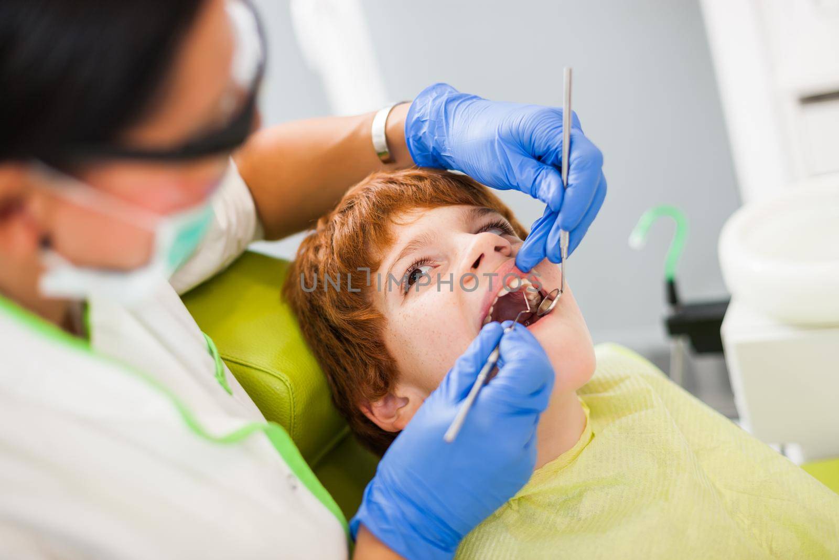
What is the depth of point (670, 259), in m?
0.894
